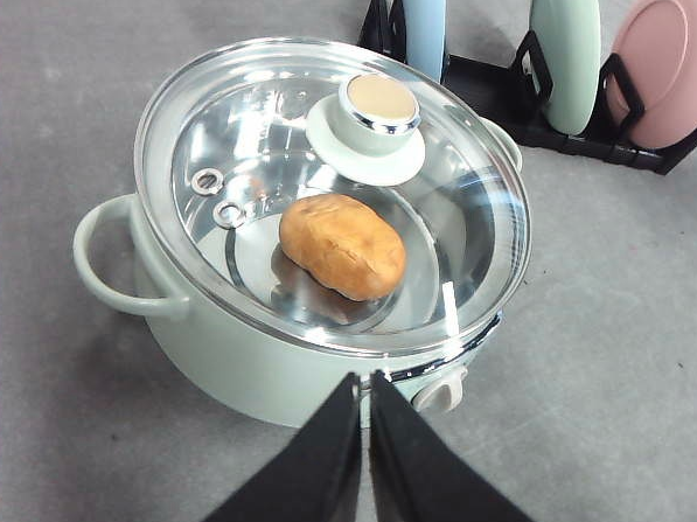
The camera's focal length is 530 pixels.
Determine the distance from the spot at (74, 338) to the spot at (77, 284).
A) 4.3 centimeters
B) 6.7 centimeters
A
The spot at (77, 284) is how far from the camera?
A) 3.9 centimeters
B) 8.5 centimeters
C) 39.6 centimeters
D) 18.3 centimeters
C
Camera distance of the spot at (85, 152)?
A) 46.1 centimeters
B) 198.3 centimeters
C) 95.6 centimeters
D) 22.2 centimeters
A
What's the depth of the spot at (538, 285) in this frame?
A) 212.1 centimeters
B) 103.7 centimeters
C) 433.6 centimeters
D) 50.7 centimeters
D
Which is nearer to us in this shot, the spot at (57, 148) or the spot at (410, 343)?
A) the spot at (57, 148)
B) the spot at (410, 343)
B
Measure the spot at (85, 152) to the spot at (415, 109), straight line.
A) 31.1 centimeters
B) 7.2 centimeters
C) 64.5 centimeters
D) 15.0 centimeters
A
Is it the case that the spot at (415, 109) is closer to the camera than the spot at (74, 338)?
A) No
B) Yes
B
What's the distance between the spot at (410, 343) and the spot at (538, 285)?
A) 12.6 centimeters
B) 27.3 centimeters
B
